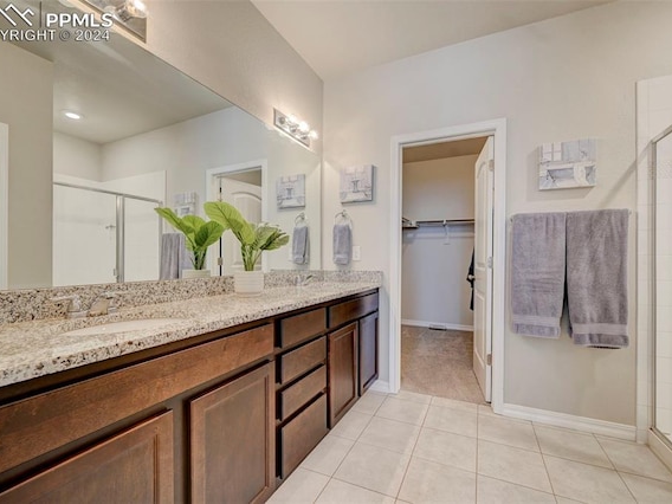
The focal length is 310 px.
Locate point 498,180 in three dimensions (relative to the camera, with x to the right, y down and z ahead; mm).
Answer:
(1137, -498, 2122)

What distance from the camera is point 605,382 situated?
73.9 inches

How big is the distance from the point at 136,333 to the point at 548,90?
103 inches

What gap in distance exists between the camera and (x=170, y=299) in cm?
153

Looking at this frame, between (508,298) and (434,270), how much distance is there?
93.5 inches

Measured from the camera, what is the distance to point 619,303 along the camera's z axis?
1782mm

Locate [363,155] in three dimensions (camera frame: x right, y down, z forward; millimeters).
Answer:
(238, -807, 2579)

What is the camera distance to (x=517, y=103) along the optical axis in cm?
210

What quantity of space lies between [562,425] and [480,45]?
2.65 metres

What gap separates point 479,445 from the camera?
1760 mm

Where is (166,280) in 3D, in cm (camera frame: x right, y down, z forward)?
(-82, 14, 153)

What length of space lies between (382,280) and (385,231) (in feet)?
1.32

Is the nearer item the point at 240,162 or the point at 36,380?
the point at 36,380

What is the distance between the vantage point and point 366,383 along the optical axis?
2276mm

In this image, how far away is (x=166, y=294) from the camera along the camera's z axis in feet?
4.95

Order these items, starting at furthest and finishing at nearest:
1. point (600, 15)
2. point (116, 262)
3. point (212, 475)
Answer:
point (600, 15), point (116, 262), point (212, 475)

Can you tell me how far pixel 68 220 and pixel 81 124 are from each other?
385 mm

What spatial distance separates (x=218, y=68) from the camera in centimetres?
178

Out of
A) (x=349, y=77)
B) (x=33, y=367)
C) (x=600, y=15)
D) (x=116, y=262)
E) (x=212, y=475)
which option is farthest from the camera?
(x=349, y=77)

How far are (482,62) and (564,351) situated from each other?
2.08 metres

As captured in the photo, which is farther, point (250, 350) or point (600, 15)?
point (600, 15)

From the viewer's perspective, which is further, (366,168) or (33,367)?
(366,168)

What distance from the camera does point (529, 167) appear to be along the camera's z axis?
6.74ft
